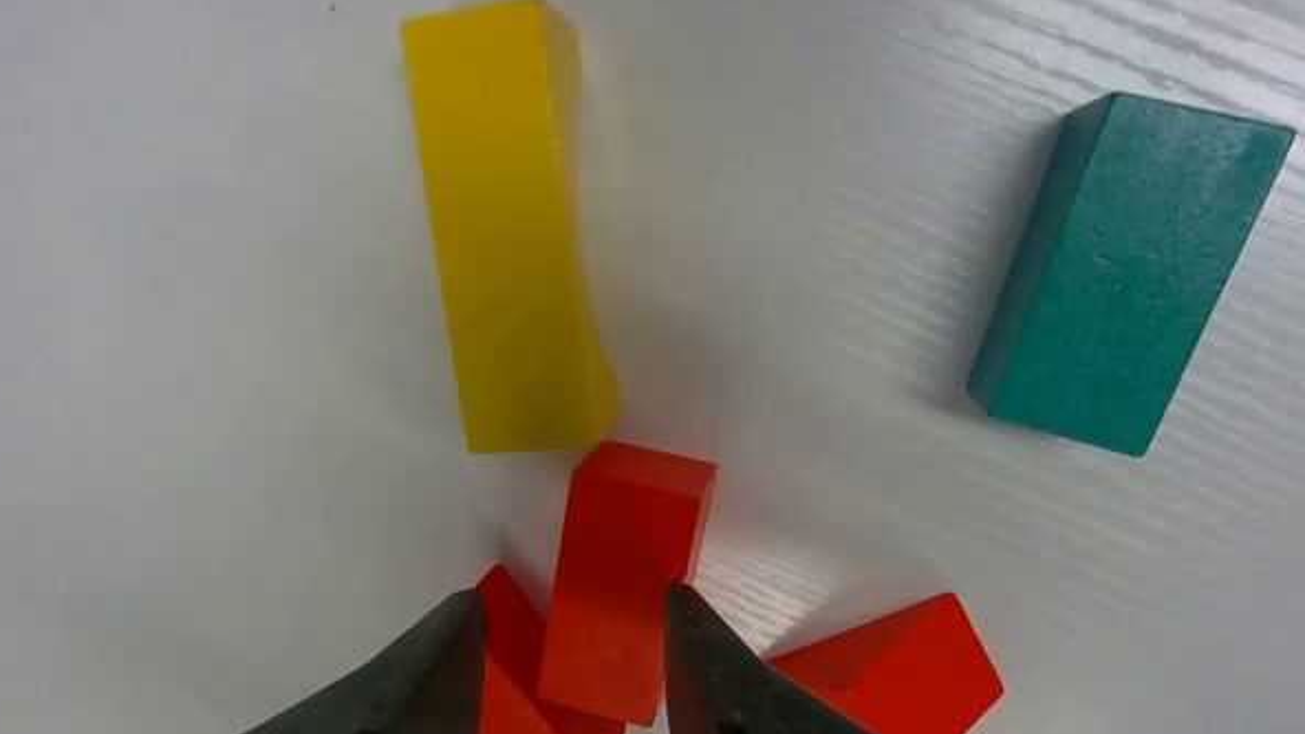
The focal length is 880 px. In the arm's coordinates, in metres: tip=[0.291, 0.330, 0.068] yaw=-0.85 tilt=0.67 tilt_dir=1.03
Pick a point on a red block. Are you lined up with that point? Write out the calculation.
Red block: at (635, 508)
Spot straight below the gripper: (595, 576)
Gap right in the image ≈ 0.008 m
Gap up in the image ≈ 0.014 m
Image right, in the arm's axes = (cos(yaw), sin(yaw)) = (cos(-0.85), sin(-0.85)) = (0.660, -0.751)
Image up, in the arm's axes = (-sin(yaw), cos(yaw)) = (0.751, 0.660)
Move = gap right * image right + gap up * image up = 0.008 * (0.660, -0.751) + 0.014 * (0.751, 0.660) = (0.016, 0.003) m
Target = tip + move = (0.291, 0.330) + (0.016, 0.003) = (0.307, 0.333) m
Length of the move = sqrt(0.016^2 + 0.003^2) = 0.016 m
Lined up (within 0.02 m)? 0.016 < 0.02, so yes
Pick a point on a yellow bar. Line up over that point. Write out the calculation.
Yellow bar: at (494, 69)
Spot straight below the gripper: (595, 576)
Gap right in the image ≈ -0.014 m
Gap up in the image ≈ 0.088 m
Image right, in the arm's axes = (cos(yaw), sin(yaw)) = (cos(-0.85), sin(-0.85)) = (0.660, -0.751)
Image up, in the arm's axes = (-sin(yaw), cos(yaw)) = (0.751, 0.660)
Move = gap right * image right + gap up * image up = -0.014 * (0.660, -0.751) + 0.088 * (0.751, 0.660) = (0.057, 0.069) m
Target = tip + move = (0.291, 0.330) + (0.057, 0.069) = (0.348, 0.399) m
Length of the move = sqrt(0.057^2 + 0.069^2) = 0.089 m
Lined up to begin with (within 0.02 m)? 0.089 >= 0.02, so no
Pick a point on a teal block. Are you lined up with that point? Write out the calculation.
Teal block: at (1156, 188)
Spot straight below the gripper: (595, 576)
Gap right in the image ≈ 0.085 m
Gap up in the image ≈ 0.066 m
Image right, in the arm's axes = (cos(yaw), sin(yaw)) = (cos(-0.85), sin(-0.85)) = (0.660, -0.751)
Image up, in the arm's axes = (-sin(yaw), cos(yaw)) = (0.751, 0.660)
Move = gap right * image right + gap up * image up = 0.085 * (0.660, -0.751) + 0.066 * (0.751, 0.660) = (0.106, -0.020) m
Target = tip + move = (0.291, 0.330) + (0.106, -0.020) = (0.397, 0.310) m
Length of the move = sqrt(0.106^2 + (-0.020)^2) = 0.108 m
Lined up (within 0.02 m)? 0.108 >= 0.02, so no
